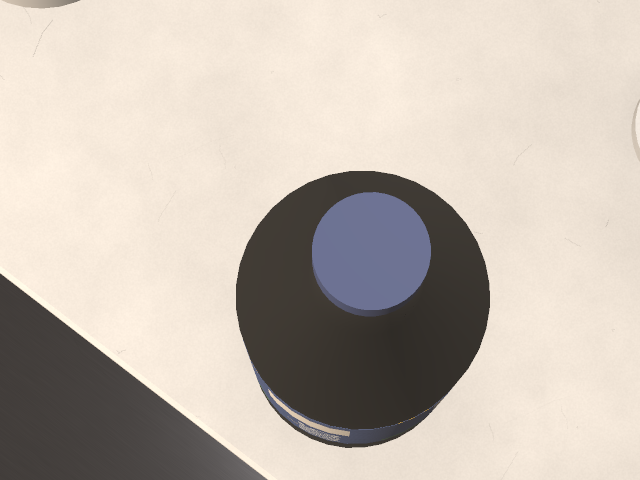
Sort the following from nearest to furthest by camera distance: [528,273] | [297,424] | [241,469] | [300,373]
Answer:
[300,373], [297,424], [528,273], [241,469]

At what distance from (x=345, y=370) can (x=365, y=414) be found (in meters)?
0.028

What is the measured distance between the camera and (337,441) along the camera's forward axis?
34.17 inches

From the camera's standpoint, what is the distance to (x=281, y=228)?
718 mm

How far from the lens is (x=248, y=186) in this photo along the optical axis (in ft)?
3.036

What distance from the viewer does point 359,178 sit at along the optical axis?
729 mm

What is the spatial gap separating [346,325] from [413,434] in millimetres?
253

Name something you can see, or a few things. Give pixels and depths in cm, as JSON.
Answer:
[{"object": "bottle", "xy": [361, 306], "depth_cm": 61.8}]

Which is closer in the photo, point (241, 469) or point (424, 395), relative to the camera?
point (424, 395)

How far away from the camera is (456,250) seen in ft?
2.345

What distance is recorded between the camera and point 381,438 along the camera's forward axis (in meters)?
0.853

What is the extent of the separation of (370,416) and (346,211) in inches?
4.73

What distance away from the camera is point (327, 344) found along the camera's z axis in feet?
2.268

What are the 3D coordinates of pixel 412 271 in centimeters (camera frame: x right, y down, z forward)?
(2.3, 0.8, 61.9)

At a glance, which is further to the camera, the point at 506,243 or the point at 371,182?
the point at 506,243

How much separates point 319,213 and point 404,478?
0.230m

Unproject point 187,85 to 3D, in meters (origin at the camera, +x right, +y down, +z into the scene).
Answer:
(-0.050, -0.058, 0.930)

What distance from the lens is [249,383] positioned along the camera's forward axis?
0.916 metres
